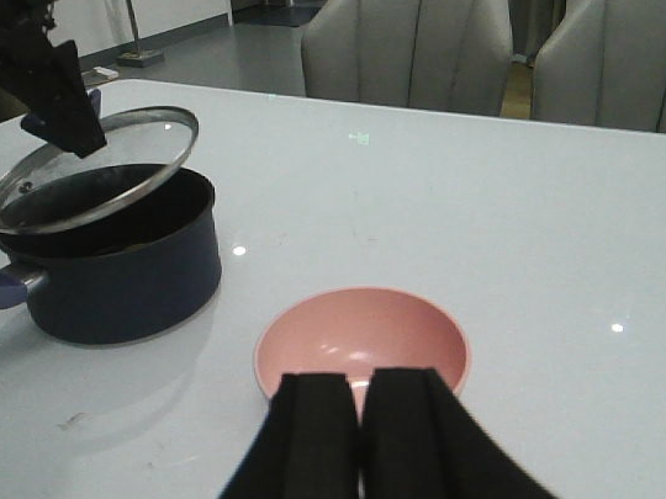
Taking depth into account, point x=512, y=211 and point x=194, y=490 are 433 millimeters apart.
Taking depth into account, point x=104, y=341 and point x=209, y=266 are 100 millimeters apart.
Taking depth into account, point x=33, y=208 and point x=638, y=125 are 1130 millimeters apart.
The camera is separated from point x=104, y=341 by 479 millimeters.
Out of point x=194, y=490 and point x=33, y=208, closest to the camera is point x=194, y=490.
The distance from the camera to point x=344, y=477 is 81 millimeters.
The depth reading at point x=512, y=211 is 645 millimeters.
